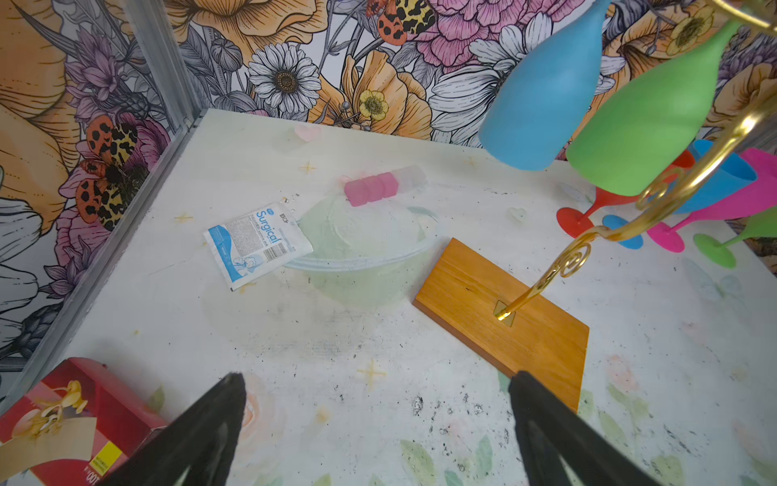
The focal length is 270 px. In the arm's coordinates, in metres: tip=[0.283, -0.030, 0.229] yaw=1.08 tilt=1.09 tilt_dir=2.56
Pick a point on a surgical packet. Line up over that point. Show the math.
Surgical packet: pixel (260, 240)
Where the gripper would land: (343, 423)
Offset right in the picture ≈ -0.128 m
Offset up in the picture ≈ 0.197 m
Picture right, in the arm's axes = (cos(yaw), sin(yaw)) = (cos(1.08), sin(1.08)) = (0.471, 0.882)
Picture up, in the arm's axes = (-sin(yaw), cos(yaw)) = (-0.882, 0.471)
Move = offset right × picture right + offset up × picture up = -0.128 × (0.471, 0.882) + 0.197 × (-0.882, 0.471) = (-0.234, -0.020) m
Target = tip + move = (0.283, -0.030) + (-0.234, -0.020) = (0.049, -0.050) m
Distance to move = √((-0.234)² + (-0.020)²) = 0.235 m
Lined up already (within 0.02 m)? 0.235 ≥ 0.02, so no
